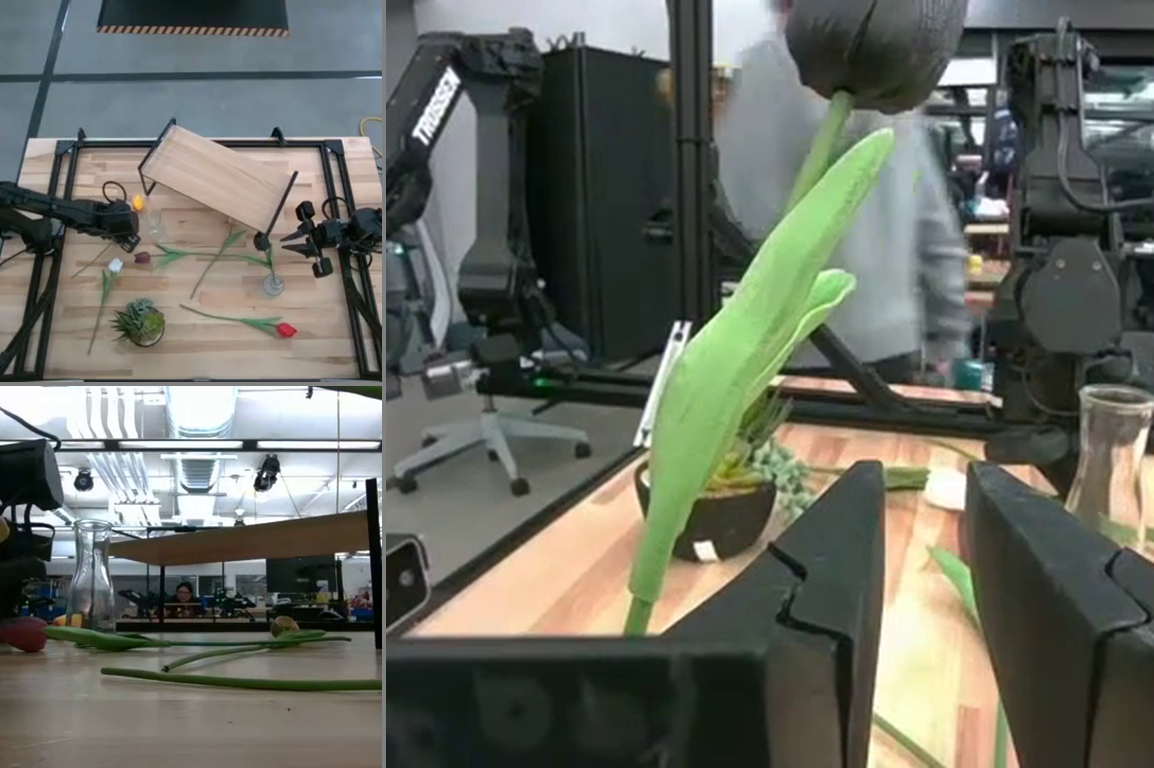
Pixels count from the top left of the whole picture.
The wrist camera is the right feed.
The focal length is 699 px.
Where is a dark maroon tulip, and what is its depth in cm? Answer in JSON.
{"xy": [869, 44], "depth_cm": 14.1}
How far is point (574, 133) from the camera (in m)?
3.346
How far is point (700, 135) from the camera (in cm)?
72.1
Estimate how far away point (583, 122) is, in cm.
335.1
